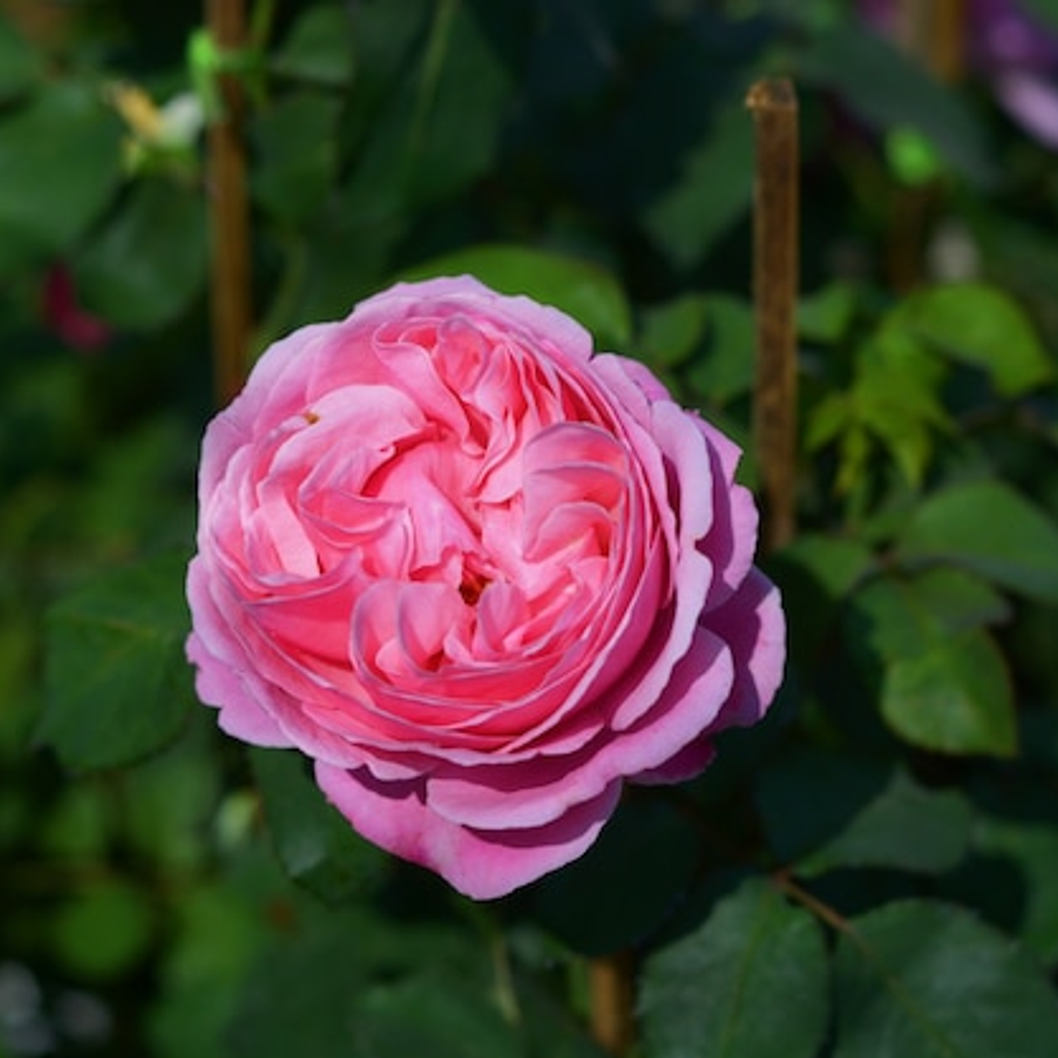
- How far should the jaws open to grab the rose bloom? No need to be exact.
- 0.10m.
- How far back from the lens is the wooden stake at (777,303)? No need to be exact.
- 0.57m.
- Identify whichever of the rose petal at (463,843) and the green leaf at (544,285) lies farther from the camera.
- The green leaf.
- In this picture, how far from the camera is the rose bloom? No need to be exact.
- 0.51m.
